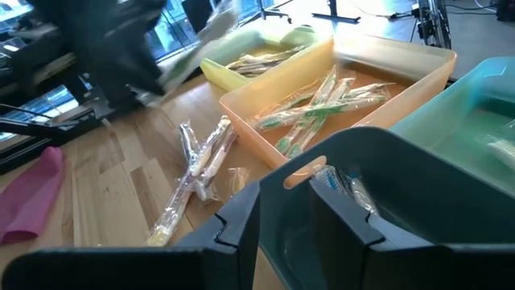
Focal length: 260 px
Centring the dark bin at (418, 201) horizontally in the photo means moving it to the left.
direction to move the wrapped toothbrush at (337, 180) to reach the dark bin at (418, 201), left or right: right
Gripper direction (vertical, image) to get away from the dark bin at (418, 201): up.
